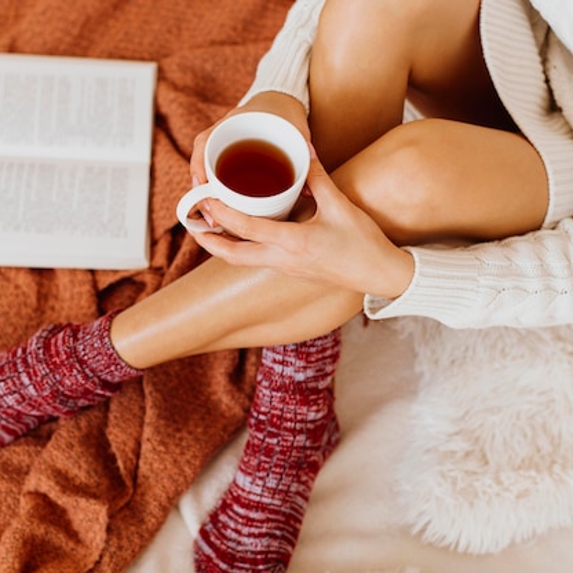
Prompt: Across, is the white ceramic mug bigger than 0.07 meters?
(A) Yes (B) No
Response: A

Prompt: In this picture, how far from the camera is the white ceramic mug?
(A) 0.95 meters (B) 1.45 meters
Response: A

